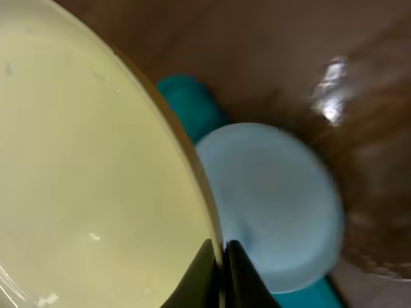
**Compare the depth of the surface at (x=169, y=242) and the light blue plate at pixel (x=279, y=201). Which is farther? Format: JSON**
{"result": "light blue plate at pixel (x=279, y=201)"}

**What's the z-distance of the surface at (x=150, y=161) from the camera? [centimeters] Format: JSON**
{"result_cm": 9.5}

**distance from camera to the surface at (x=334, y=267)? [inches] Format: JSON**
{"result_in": 11.2}

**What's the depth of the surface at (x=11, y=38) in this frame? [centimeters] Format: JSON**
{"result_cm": 9.9}

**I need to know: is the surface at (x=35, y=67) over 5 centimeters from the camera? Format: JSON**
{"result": true}

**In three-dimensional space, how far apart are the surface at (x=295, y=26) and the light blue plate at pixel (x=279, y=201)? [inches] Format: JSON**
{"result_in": 7.5}

